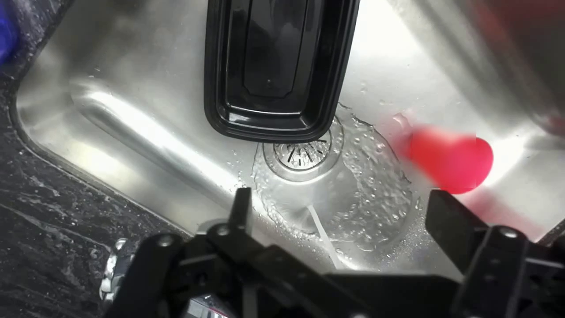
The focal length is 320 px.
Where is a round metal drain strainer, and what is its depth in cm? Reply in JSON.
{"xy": [299, 161], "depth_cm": 45.5}
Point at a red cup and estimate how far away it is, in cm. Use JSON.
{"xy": [452, 156], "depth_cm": 39.0}
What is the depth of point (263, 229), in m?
0.45
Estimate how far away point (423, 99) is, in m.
0.44
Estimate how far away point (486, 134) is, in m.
0.48
